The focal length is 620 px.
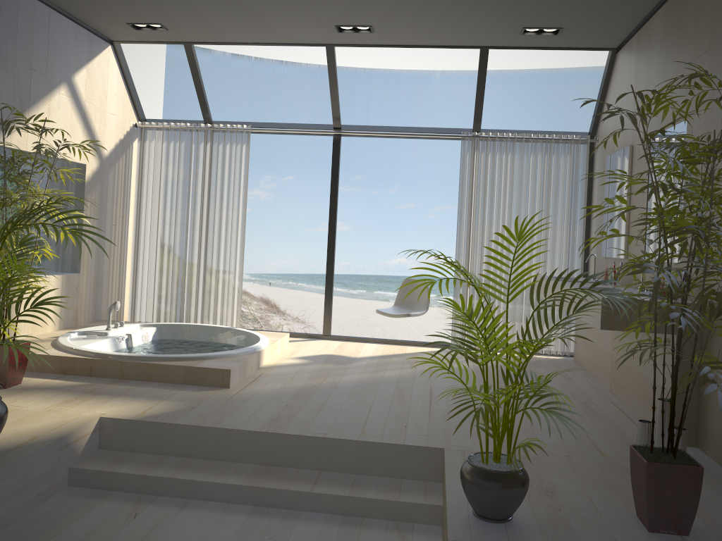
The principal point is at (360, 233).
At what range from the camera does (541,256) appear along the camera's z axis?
5917mm

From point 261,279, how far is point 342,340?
10192 mm

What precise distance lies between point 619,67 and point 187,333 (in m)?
4.44

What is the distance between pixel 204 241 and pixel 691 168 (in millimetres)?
4920

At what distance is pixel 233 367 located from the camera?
4.16m

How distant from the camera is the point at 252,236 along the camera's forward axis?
52.6 ft

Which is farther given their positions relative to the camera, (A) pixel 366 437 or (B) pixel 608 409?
(B) pixel 608 409

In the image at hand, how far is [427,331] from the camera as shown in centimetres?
1632

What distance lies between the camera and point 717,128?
10.9 ft

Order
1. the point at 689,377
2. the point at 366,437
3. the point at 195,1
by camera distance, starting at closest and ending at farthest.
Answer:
the point at 689,377, the point at 366,437, the point at 195,1

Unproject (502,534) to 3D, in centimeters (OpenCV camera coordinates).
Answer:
(51, 108, 223)

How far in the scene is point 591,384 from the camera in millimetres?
4779

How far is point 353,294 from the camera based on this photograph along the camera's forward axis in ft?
54.1

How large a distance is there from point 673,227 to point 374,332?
47.5 feet

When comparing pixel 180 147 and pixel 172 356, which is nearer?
pixel 172 356

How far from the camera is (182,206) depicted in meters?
6.30

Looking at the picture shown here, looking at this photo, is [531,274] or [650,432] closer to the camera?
[650,432]

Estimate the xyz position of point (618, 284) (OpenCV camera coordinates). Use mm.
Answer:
(1929, 384, 4686)

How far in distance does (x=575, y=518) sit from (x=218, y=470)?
1714 mm

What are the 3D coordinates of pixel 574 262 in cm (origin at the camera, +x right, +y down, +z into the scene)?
(199, 27, 583)

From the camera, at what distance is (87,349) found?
436cm

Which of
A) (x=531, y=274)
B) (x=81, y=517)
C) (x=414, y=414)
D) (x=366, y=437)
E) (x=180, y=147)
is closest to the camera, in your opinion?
(x=81, y=517)

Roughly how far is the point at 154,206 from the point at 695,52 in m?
4.94
